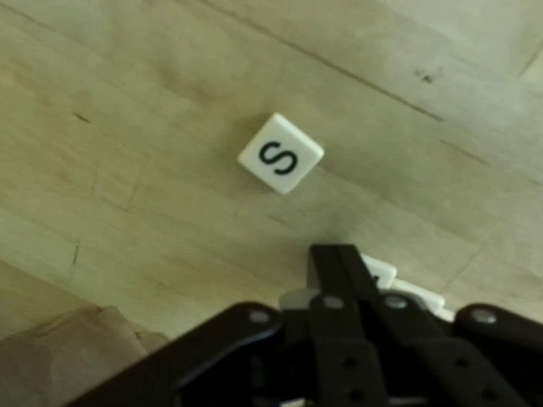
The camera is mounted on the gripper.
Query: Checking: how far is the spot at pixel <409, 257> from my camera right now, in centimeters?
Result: 17.4 cm
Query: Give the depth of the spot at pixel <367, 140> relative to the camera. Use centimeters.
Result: 15.7 cm
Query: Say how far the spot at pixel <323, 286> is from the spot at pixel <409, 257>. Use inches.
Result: 1.8 in
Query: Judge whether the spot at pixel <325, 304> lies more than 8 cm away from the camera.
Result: yes
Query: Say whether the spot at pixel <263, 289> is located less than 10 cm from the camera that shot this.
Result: no
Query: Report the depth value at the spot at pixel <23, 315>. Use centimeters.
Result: 20.9 cm
